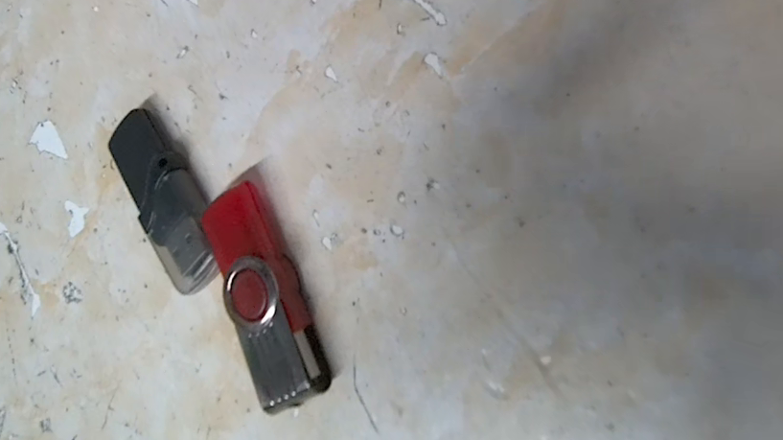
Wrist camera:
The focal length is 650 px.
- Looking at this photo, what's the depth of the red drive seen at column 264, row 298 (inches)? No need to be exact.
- 6 in
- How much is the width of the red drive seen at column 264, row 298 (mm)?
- 20 mm
